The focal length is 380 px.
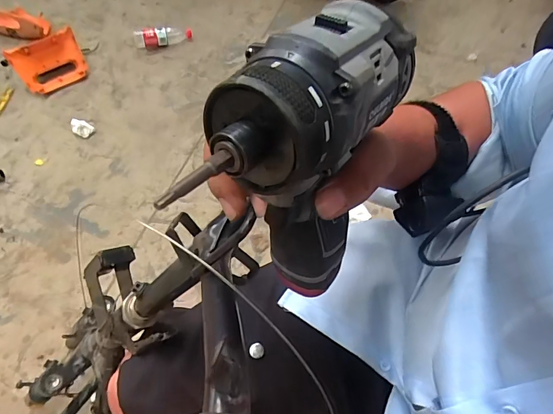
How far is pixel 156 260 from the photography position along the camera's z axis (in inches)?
40.69

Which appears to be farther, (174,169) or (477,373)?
(174,169)

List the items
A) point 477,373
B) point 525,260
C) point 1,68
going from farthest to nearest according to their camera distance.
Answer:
1. point 1,68
2. point 477,373
3. point 525,260

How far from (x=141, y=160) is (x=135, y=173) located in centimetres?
5.1

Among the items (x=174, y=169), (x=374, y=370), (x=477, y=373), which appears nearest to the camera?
(x=477, y=373)

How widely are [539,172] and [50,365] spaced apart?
2.263ft

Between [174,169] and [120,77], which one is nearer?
[174,169]

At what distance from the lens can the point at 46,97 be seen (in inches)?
51.57

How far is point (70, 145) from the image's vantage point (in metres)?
1.212

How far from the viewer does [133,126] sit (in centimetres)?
124.3

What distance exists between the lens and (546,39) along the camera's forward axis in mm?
1248

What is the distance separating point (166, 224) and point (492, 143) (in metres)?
0.914

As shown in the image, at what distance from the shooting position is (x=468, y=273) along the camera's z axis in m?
0.307

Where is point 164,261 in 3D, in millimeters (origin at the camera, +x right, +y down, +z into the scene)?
(-306, 148, 1020)

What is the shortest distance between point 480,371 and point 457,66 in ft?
4.877

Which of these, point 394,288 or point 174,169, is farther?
point 174,169

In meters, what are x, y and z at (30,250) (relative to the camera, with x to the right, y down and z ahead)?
(-0.690, 0.122, 1.031)

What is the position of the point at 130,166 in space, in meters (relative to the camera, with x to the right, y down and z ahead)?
(-0.465, -0.128, 1.184)

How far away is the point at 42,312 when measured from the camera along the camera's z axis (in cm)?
95.2

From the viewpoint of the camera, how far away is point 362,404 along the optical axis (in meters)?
0.393

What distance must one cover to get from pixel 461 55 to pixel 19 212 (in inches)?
65.25

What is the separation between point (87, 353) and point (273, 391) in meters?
0.349

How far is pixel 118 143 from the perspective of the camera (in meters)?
1.218
